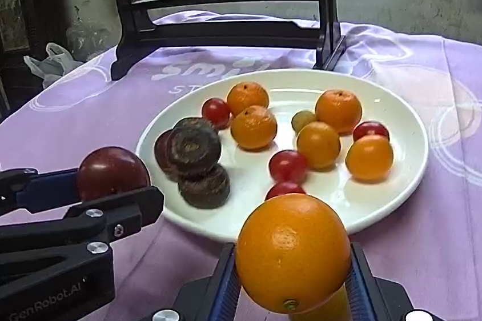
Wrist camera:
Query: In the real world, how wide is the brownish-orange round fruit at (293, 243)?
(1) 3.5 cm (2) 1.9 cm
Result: (1) 3.5 cm
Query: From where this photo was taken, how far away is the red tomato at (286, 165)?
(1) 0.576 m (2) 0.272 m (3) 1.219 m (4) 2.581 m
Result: (2) 0.272 m
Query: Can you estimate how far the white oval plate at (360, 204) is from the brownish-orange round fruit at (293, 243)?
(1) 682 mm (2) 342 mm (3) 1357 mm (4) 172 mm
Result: (4) 172 mm
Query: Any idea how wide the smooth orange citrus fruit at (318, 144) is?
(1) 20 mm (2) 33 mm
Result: (2) 33 mm
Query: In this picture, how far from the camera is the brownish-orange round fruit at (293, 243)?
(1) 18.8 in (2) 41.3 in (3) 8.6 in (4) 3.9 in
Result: (4) 3.9 in
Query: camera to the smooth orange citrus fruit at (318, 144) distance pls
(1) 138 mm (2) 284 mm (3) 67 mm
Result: (2) 284 mm
